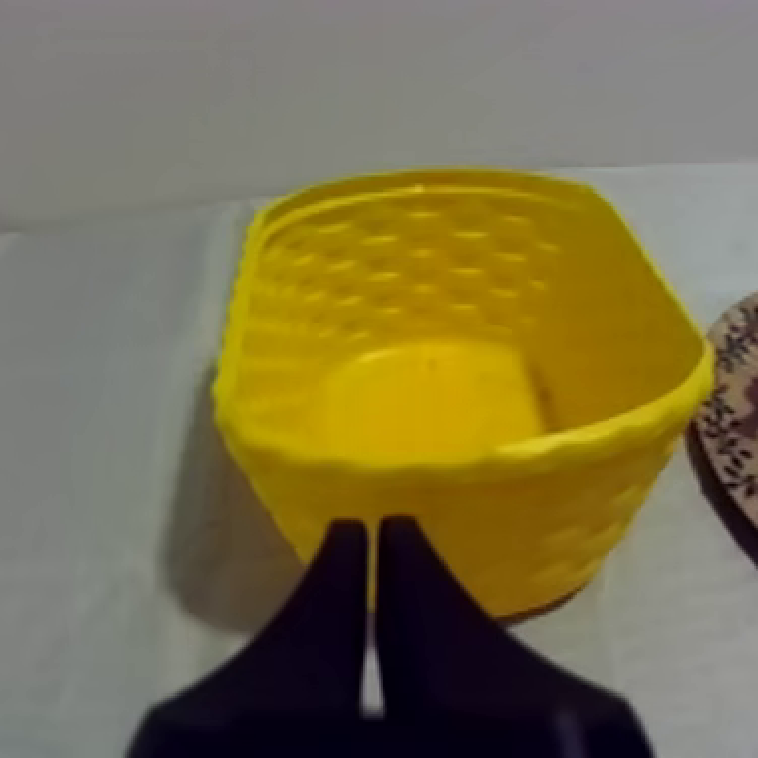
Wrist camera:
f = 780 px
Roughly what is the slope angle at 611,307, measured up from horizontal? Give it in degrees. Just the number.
79
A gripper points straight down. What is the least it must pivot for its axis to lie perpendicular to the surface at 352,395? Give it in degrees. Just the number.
4
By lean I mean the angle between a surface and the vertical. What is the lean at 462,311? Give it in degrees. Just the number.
15
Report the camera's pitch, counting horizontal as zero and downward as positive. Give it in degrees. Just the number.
38
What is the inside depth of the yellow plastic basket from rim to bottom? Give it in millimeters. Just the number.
112
